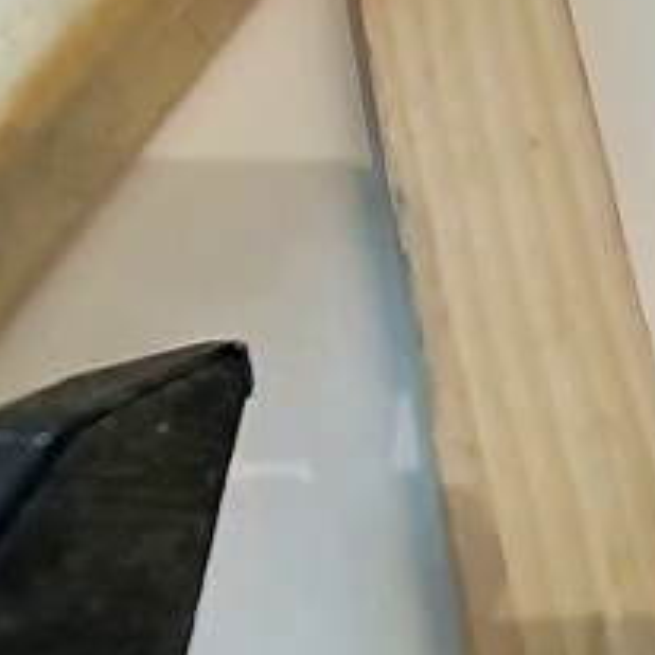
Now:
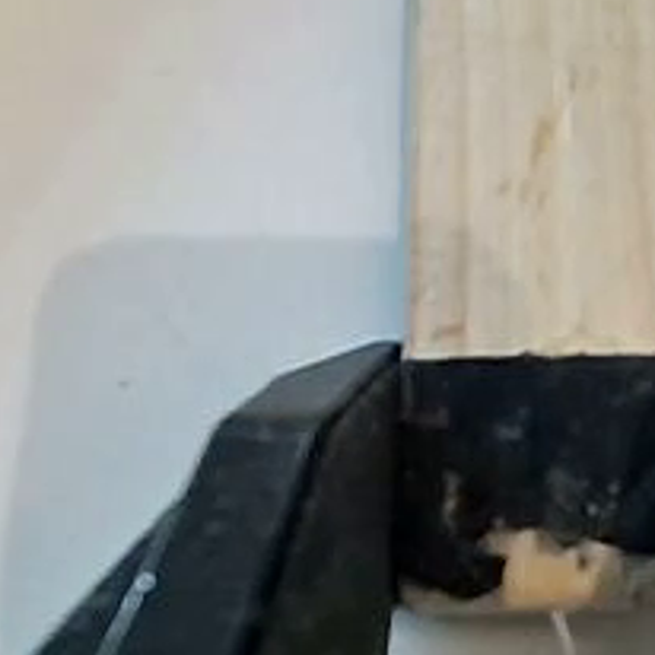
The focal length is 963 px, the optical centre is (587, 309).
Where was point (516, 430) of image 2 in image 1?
moved
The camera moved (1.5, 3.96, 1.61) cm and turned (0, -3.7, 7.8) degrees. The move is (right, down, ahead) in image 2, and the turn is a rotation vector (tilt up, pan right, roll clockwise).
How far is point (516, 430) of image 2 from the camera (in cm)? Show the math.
In image 1: it moved, so can't triangulate
Depth ≈ 9.1 cm
